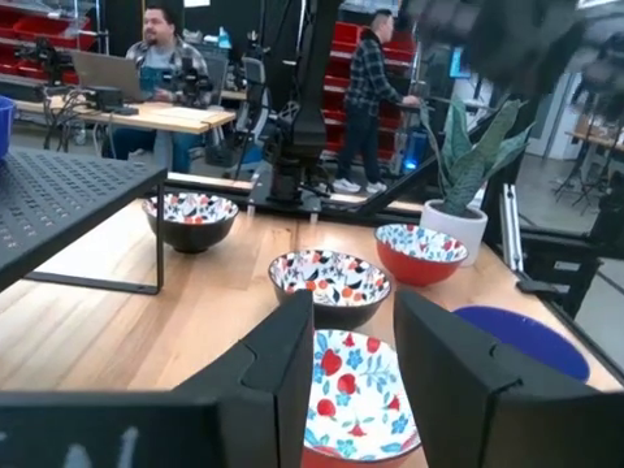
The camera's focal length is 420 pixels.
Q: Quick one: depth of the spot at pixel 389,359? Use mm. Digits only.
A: 318
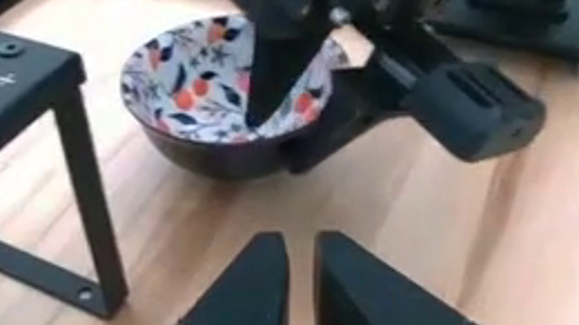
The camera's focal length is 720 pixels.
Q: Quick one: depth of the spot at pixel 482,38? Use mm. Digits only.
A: 490
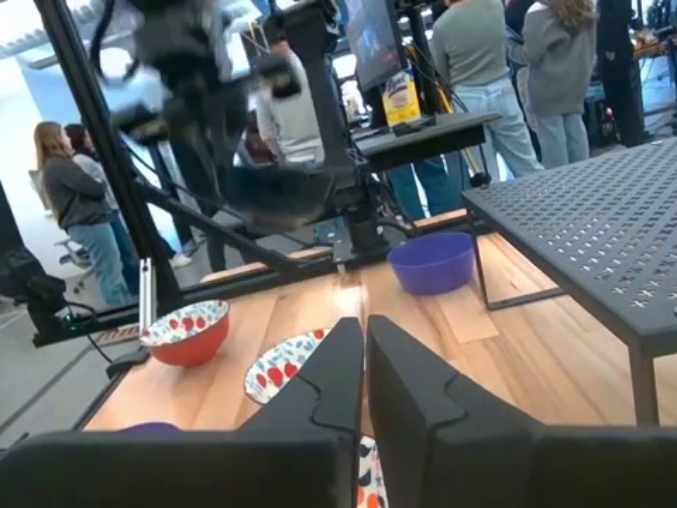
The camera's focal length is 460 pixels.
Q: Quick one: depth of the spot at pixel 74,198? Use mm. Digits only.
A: 2780
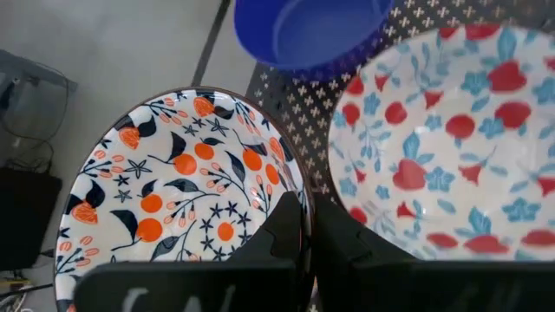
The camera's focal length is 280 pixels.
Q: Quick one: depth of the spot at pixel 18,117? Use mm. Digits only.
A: 2379
